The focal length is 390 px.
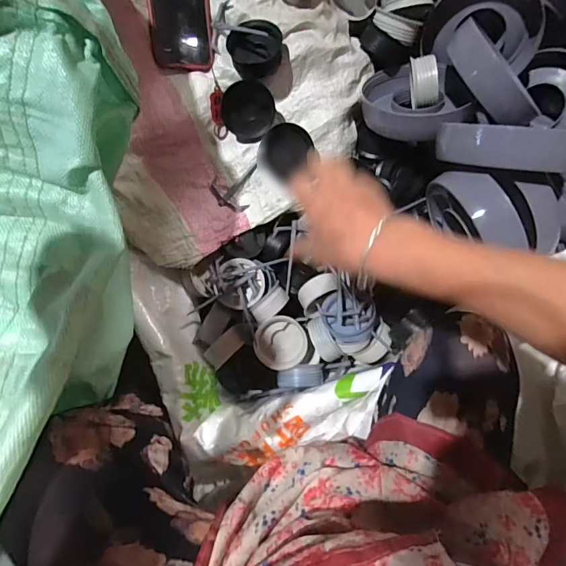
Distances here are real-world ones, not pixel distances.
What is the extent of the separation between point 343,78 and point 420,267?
0.393 metres

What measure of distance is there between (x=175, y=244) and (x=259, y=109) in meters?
0.223

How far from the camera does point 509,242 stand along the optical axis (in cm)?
42.9

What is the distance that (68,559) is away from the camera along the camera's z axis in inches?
13.33

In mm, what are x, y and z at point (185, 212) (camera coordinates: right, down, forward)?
(-140, -101, 563)

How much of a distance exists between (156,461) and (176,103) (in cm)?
45.6

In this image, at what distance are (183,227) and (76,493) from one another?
33.9cm

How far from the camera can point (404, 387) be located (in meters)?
0.465

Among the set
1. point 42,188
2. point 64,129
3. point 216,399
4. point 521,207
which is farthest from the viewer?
point 216,399

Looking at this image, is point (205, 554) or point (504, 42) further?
point (504, 42)

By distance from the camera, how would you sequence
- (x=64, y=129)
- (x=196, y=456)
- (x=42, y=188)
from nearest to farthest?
(x=64, y=129)
(x=42, y=188)
(x=196, y=456)

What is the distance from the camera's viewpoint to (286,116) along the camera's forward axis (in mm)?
578

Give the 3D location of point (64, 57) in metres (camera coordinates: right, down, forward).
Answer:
(-0.175, -0.180, 0.314)

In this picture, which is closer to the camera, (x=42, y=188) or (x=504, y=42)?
(x=42, y=188)

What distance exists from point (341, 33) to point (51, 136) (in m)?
0.443

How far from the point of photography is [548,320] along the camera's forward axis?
0.846 feet

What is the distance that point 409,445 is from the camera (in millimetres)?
430

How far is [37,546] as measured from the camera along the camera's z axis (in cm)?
32.8

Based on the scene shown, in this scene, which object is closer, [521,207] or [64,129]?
[64,129]

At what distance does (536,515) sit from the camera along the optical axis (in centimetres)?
38.0

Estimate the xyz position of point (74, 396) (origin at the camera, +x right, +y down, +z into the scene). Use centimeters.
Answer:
(-26.8, 14.6, 50.6)

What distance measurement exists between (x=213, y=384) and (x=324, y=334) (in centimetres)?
18.2

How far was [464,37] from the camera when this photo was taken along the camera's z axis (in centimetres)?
50.3
